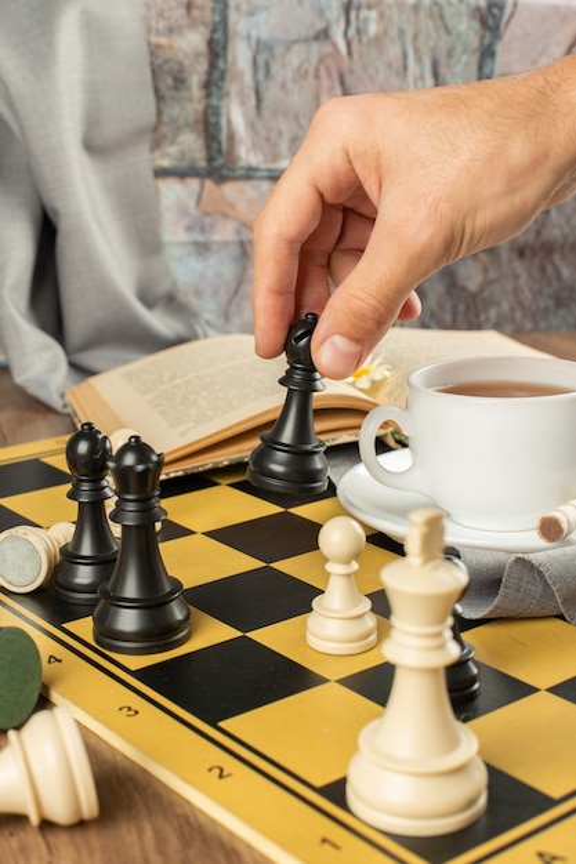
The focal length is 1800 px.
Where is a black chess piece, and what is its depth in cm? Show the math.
Location: (140, 565)
Edge pixels: (134, 435), (142, 653)
Apparent size = √((142 - 134)² + (653 - 435)²) = 218 px
True size ≈ 7.7 cm
Distance = focal length · true size / apparent size = 1800 · 7.7 / 218 = 63.6 cm
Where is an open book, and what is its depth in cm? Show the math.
Location: (252, 398)
Edge pixels: (78, 418), (538, 352)
Apparent size = √((538 - 78)² + (418 - 352)²) = 465 px
True size ≈ 23.7 cm
Distance = focal length · true size / apparent size = 1800 · 23.7 / 465 = 91.7 cm
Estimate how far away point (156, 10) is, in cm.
116.0
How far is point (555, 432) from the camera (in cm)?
69.9
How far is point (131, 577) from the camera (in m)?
0.64
